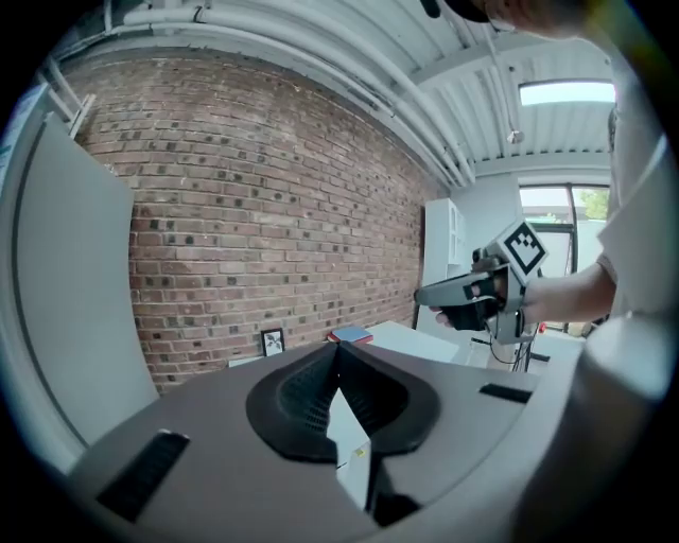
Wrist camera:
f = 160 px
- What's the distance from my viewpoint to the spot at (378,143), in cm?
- 113.4 centimeters.
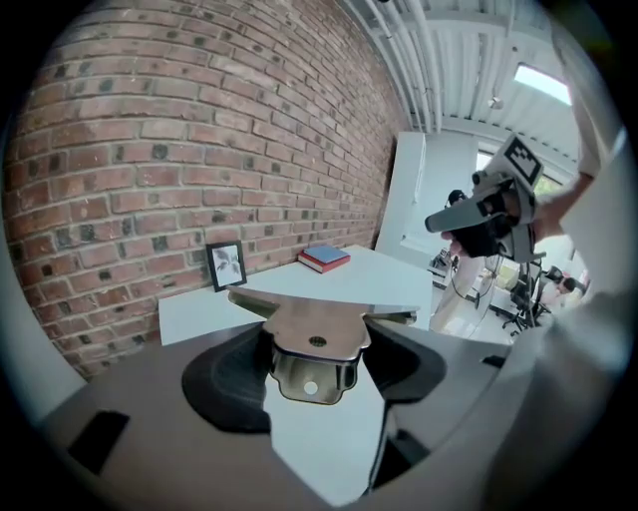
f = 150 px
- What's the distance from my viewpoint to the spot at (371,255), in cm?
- 101.1 centimeters.
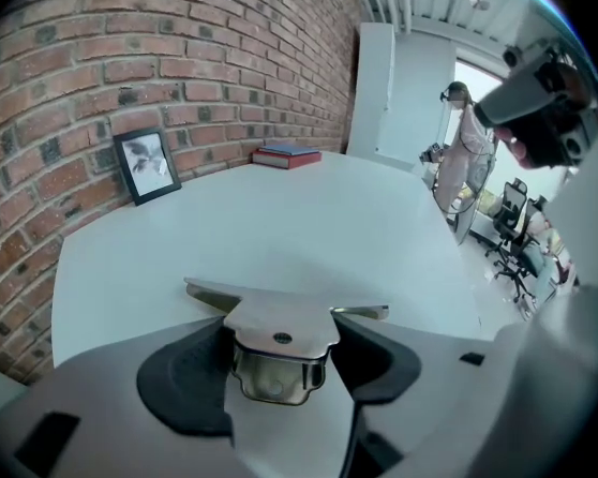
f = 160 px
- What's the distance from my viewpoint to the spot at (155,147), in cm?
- 23.7 centimeters.
